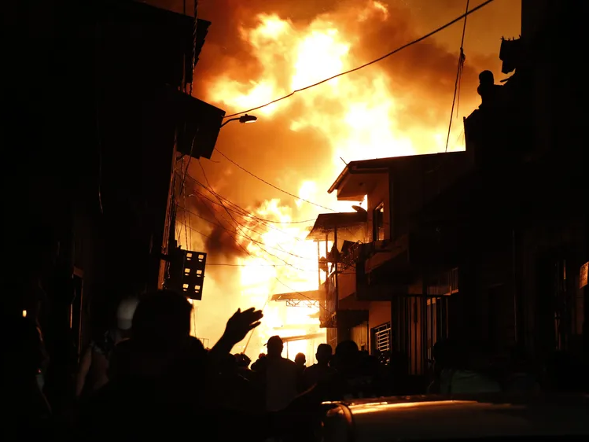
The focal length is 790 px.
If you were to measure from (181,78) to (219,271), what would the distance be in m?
39.7

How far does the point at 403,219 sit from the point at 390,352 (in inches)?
174

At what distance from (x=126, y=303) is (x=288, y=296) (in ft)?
101

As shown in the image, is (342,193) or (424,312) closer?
(424,312)

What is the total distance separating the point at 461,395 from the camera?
12.4 ft

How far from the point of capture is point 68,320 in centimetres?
931

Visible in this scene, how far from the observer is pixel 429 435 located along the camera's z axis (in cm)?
308

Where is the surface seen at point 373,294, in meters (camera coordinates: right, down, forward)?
(2.42, 2.24, 24.06)

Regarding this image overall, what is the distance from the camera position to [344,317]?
108ft

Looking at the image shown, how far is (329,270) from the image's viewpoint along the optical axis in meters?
35.4

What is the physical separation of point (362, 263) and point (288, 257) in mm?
13119

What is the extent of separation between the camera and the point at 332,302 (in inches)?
1246

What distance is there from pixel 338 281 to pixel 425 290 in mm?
9798

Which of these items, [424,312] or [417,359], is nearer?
[424,312]

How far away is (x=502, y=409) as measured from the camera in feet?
10.6

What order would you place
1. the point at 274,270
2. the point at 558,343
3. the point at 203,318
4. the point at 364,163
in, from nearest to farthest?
1. the point at 558,343
2. the point at 364,163
3. the point at 274,270
4. the point at 203,318

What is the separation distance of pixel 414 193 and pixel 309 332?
92.8 ft

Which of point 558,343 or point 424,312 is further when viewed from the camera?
point 424,312

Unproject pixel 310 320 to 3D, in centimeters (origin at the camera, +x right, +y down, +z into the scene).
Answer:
(107, 678, 5377)

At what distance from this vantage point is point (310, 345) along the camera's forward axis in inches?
1917

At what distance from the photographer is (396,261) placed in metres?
19.0

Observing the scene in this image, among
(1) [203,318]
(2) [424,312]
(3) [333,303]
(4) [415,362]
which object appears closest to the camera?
(2) [424,312]

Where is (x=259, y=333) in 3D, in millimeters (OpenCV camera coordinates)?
(-2674, 8661, 60941)
